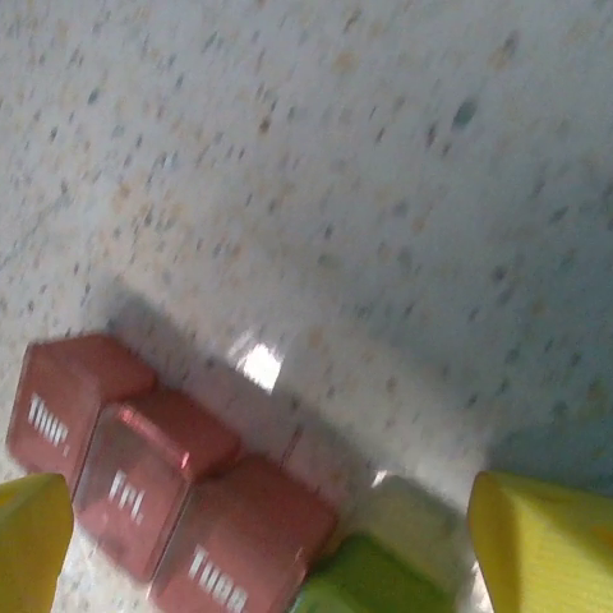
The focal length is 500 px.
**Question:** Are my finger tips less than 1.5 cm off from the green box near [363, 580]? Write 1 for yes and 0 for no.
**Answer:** 0

